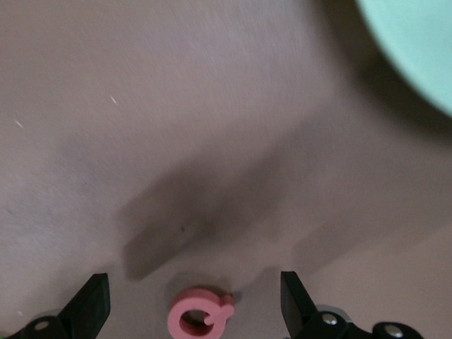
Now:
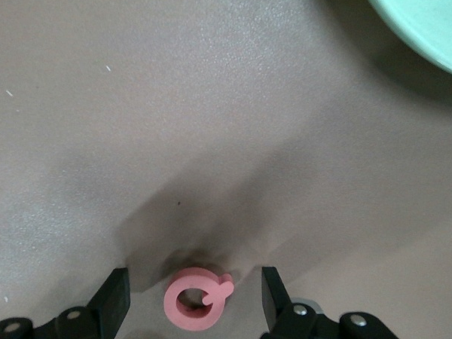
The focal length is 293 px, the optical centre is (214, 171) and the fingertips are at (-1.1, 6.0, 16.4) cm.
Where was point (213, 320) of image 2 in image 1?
[214, 338]
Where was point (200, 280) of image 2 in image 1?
[201, 302]
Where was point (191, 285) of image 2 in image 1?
[193, 307]
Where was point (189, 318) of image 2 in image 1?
[191, 336]
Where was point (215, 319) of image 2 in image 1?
[216, 337]
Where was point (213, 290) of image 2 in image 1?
[214, 312]
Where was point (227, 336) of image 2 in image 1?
out of view
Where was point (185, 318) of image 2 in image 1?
[188, 336]
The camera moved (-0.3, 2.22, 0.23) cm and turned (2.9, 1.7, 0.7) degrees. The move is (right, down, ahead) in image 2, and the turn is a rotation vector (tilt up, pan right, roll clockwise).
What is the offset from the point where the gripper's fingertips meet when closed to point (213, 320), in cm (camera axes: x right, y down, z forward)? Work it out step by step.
Match in image 1: (214, 338)
Lens distortion: small
Corrected for the turn = (214, 338) rotated by (-2.9, -1.7, -0.7) degrees = (207, 358)
Disparity in y = 358 - 320 = 38 px
Pixels from centre = 358 - 171 = 187 px
Depth = (focal length · move down - pixels from centre · move ahead) / disparity = (293 · 2.22 - 187 · 0.23) / 38 = (650.46 - 43.01) / 38 = 607.45 / 38 = 16.0 cm
Right of the camera = (x - centre x) · depth / focal length = (213 - 214) · 16.0 / 293 = -0.1 cm
Down from the camera = (y - centre y) · depth / focal length = (320 - 171) · 16.0 / 293 = 8.1 cm
From the fingertips = (right, down, depth) - fingertips = (-0.1, 8.1, 16.0) - (-1.1, 6.0, 16.4) = (1.0, 2.1, -0.4) cm
Would the fingertips close on that exact spot? no
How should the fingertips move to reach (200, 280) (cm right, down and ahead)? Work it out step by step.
Match in image 1: (201, 302)
Lens distortion: small
Corrected for the turn = (201, 302) rotated by (-2.9, -1.7, -0.7) degrees = (194, 321)
Disparity in y = 321 - 280 = 41 px
Pixels from centre = 321 - 171 = 150 px
Depth = (focal length · move down - pixels from centre · move ahead) / disparity = (293 · 2.22 - 150 · 0.23) / 41 = (650.46 - 34.5) / 41 = 615.96 / 41 = 15.0 cm
Right of the camera = (x - centre x) · depth / focal length = (200 - 214) · 15.0 / 293 = -0.7 cm
Down from the camera = (y - centre y) · depth / focal length = (280 - 171) · 15.0 / 293 = 5.6 cm
From the fingertips = (right, down, depth) - fingertips = (-0.7, 5.6, 15.0) - (-1.1, 6.0, 16.4) = (0.4, -0.4, -1.4) cm
Would the fingertips close on that exact spot? yes
